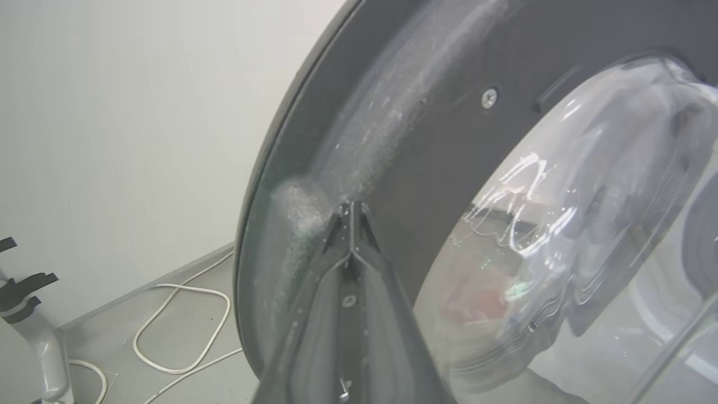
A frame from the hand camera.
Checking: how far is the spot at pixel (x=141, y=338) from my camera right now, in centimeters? about 69.1 cm
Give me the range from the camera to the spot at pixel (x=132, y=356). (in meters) about 0.653 m
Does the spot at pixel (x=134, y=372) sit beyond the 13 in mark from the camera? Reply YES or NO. YES
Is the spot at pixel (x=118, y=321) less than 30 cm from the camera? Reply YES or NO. NO
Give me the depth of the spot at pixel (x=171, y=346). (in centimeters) about 67.1 cm
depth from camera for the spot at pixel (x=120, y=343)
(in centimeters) about 68.1 cm
